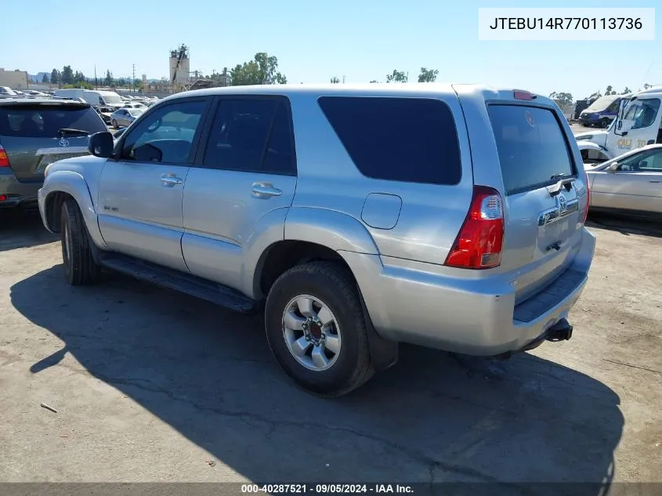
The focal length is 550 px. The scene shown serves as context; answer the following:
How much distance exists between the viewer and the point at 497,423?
334cm

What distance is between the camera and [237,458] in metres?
2.96

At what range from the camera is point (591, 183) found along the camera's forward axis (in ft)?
31.4

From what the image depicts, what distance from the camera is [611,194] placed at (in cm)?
932

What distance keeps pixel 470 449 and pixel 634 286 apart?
399 cm

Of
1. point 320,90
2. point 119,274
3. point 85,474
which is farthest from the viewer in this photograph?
point 119,274

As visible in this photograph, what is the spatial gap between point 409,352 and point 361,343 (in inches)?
45.2

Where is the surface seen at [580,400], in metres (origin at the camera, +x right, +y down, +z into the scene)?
(1.64, 1.00, 3.62)

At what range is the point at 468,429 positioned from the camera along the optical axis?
3281 millimetres

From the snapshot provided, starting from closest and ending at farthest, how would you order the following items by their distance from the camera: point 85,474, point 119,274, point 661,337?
point 85,474 → point 661,337 → point 119,274

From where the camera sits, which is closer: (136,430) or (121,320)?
(136,430)

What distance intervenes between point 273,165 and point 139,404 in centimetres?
175

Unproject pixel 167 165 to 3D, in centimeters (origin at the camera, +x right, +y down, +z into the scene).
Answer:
(-129, -65, 435)

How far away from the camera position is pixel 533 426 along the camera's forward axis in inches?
130

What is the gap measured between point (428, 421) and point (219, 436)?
49.2 inches

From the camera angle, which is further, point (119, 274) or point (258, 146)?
point (119, 274)

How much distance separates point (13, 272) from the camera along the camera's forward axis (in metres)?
6.01

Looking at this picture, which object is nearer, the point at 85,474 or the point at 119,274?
the point at 85,474

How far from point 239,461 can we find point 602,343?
318 cm

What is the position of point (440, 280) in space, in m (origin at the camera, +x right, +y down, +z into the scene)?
(0.58, 0.17, 2.89)

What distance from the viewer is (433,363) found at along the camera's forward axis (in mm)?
4129

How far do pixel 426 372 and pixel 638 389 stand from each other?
1.44m

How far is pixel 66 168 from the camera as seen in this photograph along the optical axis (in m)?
5.40
